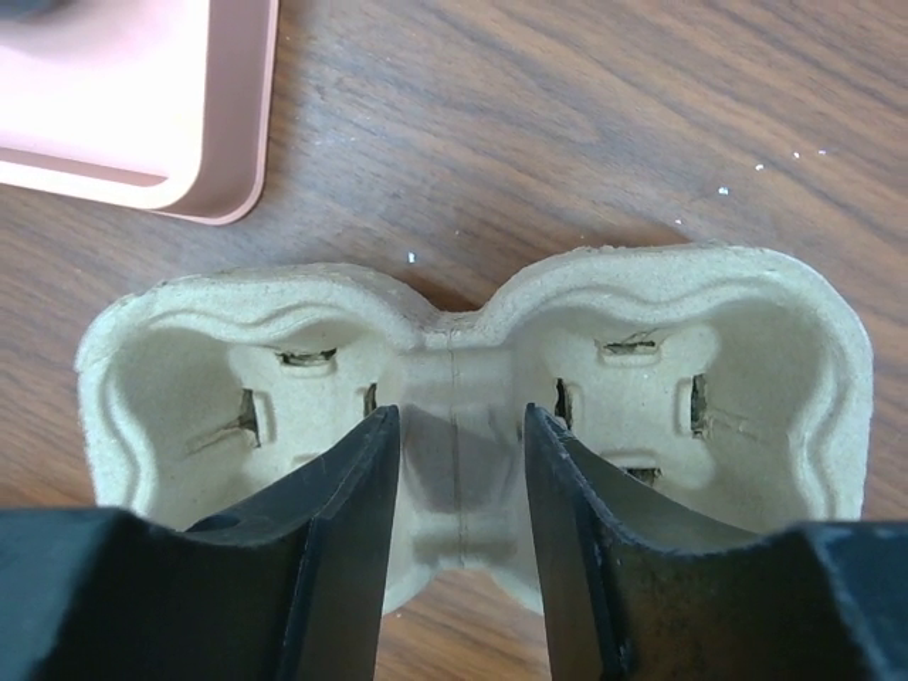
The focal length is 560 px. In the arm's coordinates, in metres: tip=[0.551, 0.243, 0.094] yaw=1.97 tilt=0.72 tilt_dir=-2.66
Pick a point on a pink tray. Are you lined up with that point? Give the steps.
Pink tray: at (134, 100)
Where the gripper would land if it went straight down: (460, 416)
Error right in the picture ~ -0.119 m
Error up in the picture ~ 0.097 m
Picture right, in the arm's axes = (cos(yaw), sin(yaw)) = (cos(1.97), sin(1.97)) = (-0.389, 0.921)
Picture up, in the arm's axes = (-sin(yaw), cos(yaw)) = (-0.921, -0.389)
Move = error right * picture right + error up * picture up = -0.119 * (-0.389, 0.921) + 0.097 * (-0.921, -0.389) = (-0.043, -0.147) m
New position = tip + move = (0.551, 0.243) + (-0.043, -0.147) = (0.508, 0.096) m
Distance to move = sqrt((-0.043)**2 + (-0.147)**2) = 0.153 m
Lined up (within 0.02 m)? 0.153 >= 0.02, so no
